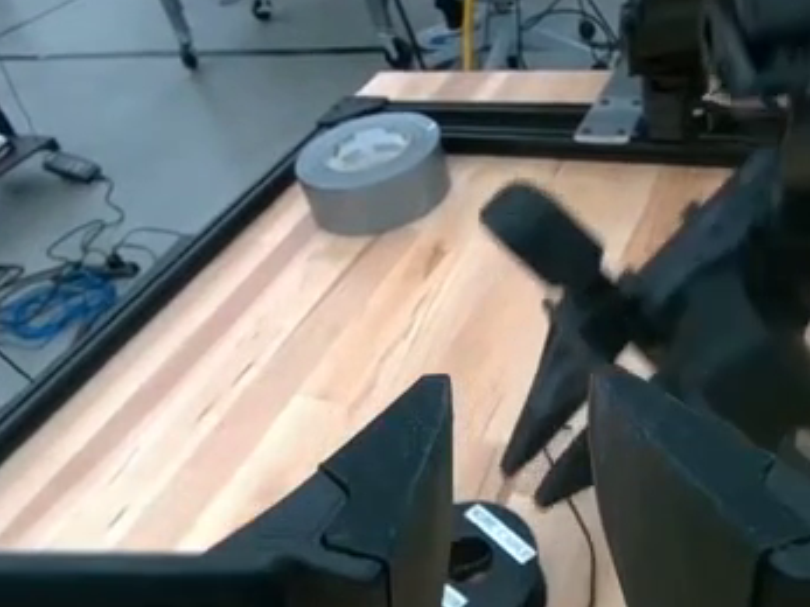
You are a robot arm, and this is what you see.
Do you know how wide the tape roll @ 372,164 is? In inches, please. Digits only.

5.2

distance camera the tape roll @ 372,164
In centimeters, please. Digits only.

70.0

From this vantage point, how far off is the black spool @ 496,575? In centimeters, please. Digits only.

36.1

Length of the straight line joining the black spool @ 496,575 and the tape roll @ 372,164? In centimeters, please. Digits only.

43.0

